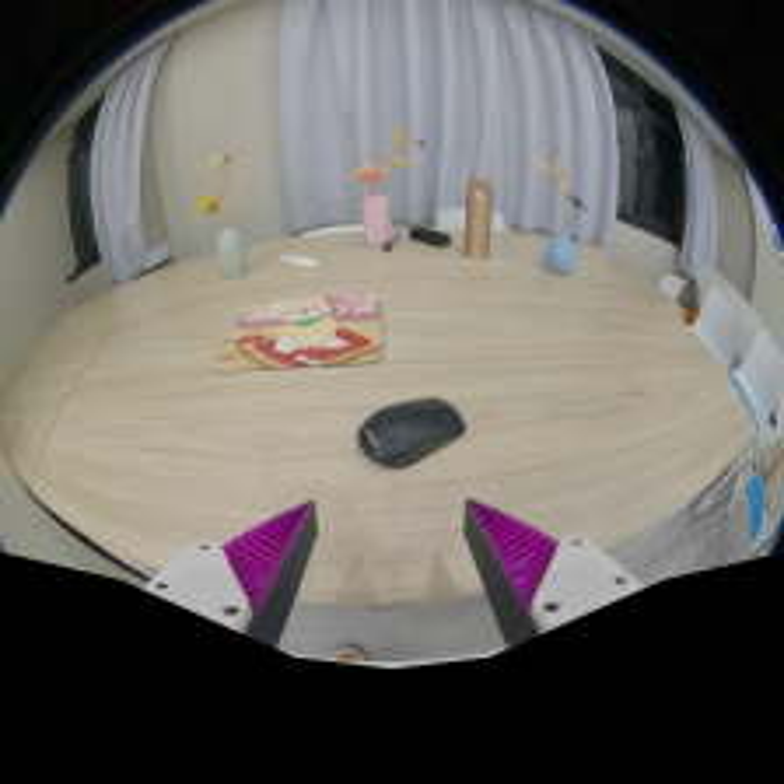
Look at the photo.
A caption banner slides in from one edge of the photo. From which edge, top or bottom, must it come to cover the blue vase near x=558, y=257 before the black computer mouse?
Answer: Top
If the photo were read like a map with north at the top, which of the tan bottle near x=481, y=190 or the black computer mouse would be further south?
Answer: The black computer mouse
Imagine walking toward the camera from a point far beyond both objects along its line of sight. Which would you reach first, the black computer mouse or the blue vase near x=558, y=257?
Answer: The blue vase
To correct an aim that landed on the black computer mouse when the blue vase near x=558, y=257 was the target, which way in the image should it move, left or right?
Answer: Right
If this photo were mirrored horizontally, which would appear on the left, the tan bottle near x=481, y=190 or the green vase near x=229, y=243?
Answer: The tan bottle
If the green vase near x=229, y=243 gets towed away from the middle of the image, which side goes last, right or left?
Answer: Right
